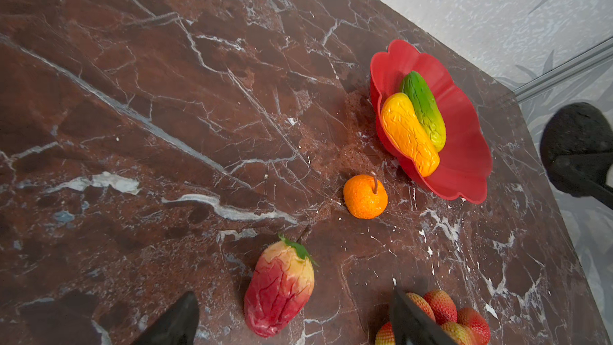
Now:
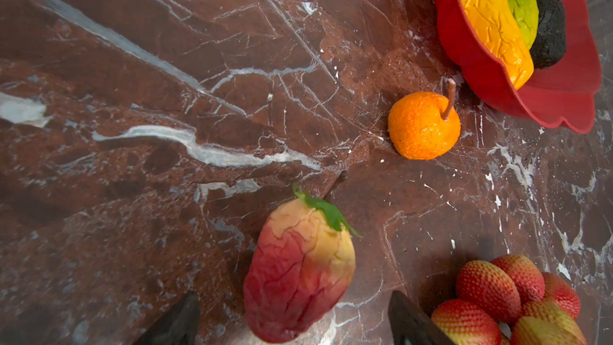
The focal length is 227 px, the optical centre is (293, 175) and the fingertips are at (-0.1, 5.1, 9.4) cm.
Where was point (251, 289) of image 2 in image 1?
[250, 297]
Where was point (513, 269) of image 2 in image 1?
[434, 299]
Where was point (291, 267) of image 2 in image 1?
[275, 279]
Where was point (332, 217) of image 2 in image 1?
[300, 252]
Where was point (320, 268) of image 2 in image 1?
[292, 281]
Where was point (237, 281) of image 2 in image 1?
[240, 297]
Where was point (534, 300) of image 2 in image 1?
[447, 322]
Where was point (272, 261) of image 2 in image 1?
[265, 276]
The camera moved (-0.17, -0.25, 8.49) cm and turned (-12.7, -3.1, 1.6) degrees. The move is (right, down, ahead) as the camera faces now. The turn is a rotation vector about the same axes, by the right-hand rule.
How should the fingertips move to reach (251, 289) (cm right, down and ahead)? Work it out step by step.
Same point in image 1: (250, 297)
Lens distortion: small
With the camera's turn undone = (250, 297) rotated by (12.7, 3.1, -1.6) degrees = (268, 238)
Shift in y = 238 − 289 = -51 px
Pixels from centre = 238 − 175 = 63 px
Depth = (focal length × move down − pixels from centre × move ahead) ÷ shift = (227 × (-0.25) − 63 × 8.49) ÷ (-51) = (-56.75 − 534.87) ÷ (-51) = -591.62 ÷ (-51) = 11.6 cm
Right of the camera ≈ -2.2 cm
Down from the camera ≈ 5.5 cm
Offset = (right, down, depth) − fingertips = (-2.2, 5.5, 11.6) − (-0.1, 5.1, 9.4) = (-2.1, 0.4, 2.2) cm
Between the fingers? no
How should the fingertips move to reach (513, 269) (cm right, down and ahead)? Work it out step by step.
Same point in image 1: (434, 299)
Lens distortion: small
With the camera's turn undone = (434, 299) rotated by (12.7, 3.1, -1.6) degrees = (441, 239)
Shift in x = 441 − 513 = -72 px
Pixels from centre = 441 − 293 = 148 px
Depth = (focal length × move right − pixels from centre × move ahead) ÷ shift = (227 × (-0.17) − 148 × 8.49) ÷ (-72) = (-38.59 − 1256.52) ÷ (-72) = -1295.11 ÷ (-72) = 18.0 cm
Right of the camera ≈ 17.5 cm
Down from the camera ≈ 7.0 cm
Offset = (right, down, depth) − fingertips = (17.5, 7.0, 18.0) − (-0.1, 5.1, 9.4) = (17.6, 1.9, 8.6) cm
Between the fingers? no
